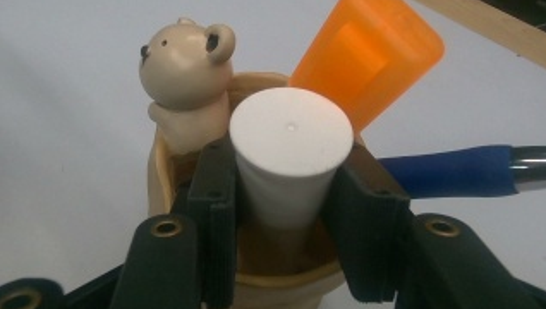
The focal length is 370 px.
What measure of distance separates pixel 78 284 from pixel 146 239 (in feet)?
0.39

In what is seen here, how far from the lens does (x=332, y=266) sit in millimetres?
85

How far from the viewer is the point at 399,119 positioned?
0.25 meters

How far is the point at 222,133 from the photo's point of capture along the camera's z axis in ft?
0.33

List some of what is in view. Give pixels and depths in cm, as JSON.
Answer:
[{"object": "orange marker", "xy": [370, 48], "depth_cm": 7.3}, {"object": "white cylinder", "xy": [291, 158], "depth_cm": 7.7}, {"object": "blue pen", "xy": [469, 170], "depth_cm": 7.4}]

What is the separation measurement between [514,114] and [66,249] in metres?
0.29

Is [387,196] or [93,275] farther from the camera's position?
[93,275]

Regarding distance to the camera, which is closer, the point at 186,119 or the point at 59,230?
the point at 186,119

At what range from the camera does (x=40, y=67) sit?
0.23 metres

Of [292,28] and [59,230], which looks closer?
[59,230]

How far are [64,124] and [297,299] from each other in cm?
17.7

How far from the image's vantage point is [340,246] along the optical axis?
82mm

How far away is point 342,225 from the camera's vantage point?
0.266 ft

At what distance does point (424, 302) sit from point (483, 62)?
0.932ft

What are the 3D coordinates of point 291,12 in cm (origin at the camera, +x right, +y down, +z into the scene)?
(1.4, -11.6, 30.4)

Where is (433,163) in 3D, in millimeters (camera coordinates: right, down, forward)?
(32, 2, 79)

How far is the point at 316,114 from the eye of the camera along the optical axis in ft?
0.27

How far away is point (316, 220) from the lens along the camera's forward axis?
0.306 ft
